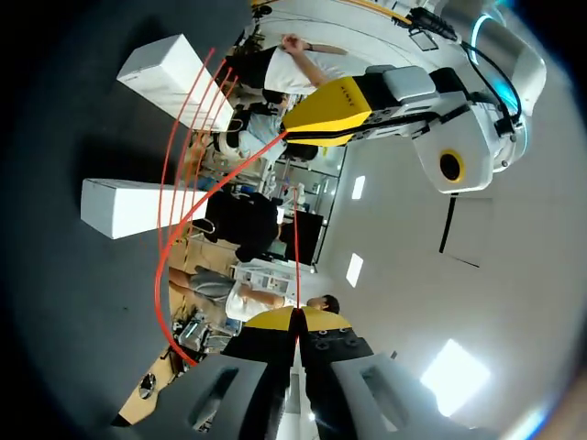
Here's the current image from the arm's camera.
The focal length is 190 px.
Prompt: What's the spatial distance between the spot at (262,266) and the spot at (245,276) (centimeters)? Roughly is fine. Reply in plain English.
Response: Between the spot at (262,266) and the spot at (245,276), the distance is 59 centimeters.

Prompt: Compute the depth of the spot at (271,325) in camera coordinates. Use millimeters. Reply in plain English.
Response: The camera sees the spot at (271,325) at a depth of 79 millimeters.

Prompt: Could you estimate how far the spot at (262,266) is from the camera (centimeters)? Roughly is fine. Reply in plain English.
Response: In this image, the depth of the spot at (262,266) is roughly 494 centimeters.

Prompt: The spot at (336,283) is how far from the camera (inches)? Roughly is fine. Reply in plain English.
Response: The spot at (336,283) sits 178 inches from the camera.

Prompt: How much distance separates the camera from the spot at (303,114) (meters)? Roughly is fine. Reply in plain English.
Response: The estimated depth of the spot at (303,114) from the camera is 0.10 meters.

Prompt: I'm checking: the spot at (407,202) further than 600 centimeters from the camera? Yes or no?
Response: No.

